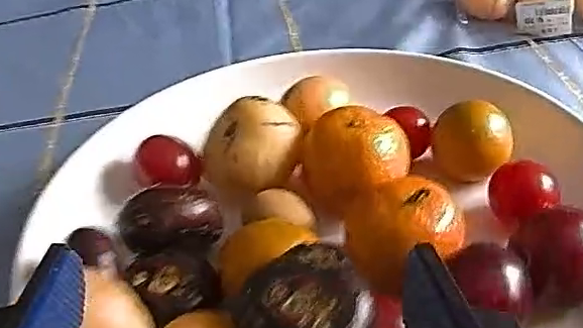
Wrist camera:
Q: Does the dark brown fruit at pixel [159, 217] need to be pushed right or left to be horizontally centred in the photo?
1. left
2. right
A: 2
Q: From what you can see, is the dark brown fruit at pixel [159, 217] narrow enough to fit between fingers opened to 50 mm?
1. No
2. Yes
A: 2
